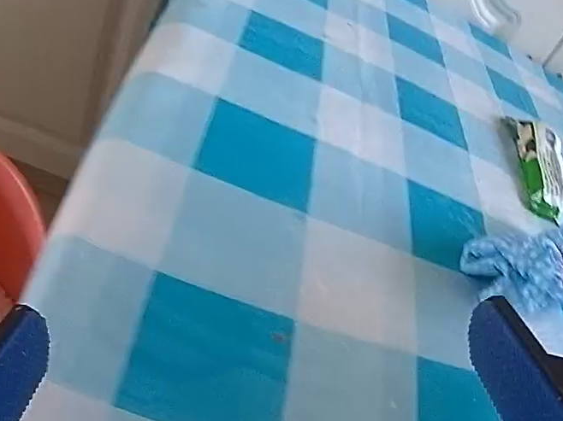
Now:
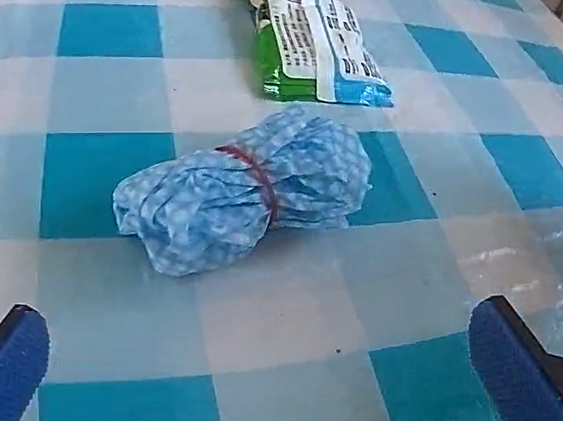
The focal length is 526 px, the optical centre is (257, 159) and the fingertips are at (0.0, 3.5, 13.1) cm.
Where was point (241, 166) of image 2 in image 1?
[558, 254]
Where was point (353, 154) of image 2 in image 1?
out of view
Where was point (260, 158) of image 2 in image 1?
out of view
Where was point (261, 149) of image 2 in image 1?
out of view
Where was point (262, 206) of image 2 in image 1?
[561, 282]
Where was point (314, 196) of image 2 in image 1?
out of view
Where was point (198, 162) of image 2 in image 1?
[541, 243]
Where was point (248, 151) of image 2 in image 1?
[560, 245]
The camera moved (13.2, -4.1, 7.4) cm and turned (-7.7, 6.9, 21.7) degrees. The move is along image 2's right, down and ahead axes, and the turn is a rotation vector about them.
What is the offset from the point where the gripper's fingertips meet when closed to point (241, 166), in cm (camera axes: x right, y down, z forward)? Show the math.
Same point in image 1: (558, 254)
Lens distortion: too large to triangulate
Estimated depth: about 17.8 cm
Right of the camera = (x - centre x) * depth / focal length = (241 - 257) * 17.8 / 526 = -0.5 cm
Down from the camera = (y - centre y) * depth / focal length = (166 - 159) * 17.8 / 526 = 0.2 cm
Offset = (right, down, depth) - fingertips = (-0.5, 0.2, 17.8) - (0.0, 3.5, 13.1) = (-0.5, -3.3, 4.7) cm
Would the fingertips close on that exact spot? no
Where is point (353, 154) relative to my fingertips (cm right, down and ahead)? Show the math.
Same point in image 1: out of view, so can't triangulate
Estimated depth: about 20.3 cm
Right of the camera = (x - centre x) * depth / focal length = (353 - 257) * 20.3 / 526 = 3.7 cm
Down from the camera = (y - centre y) * depth / focal length = (154 - 159) * 20.3 / 526 = -0.2 cm
Offset = (right, down, depth) - fingertips = (3.7, -0.2, 20.3) - (0.0, 3.5, 13.1) = (3.7, -3.7, 7.2) cm
Would the fingertips close on that exact spot? no
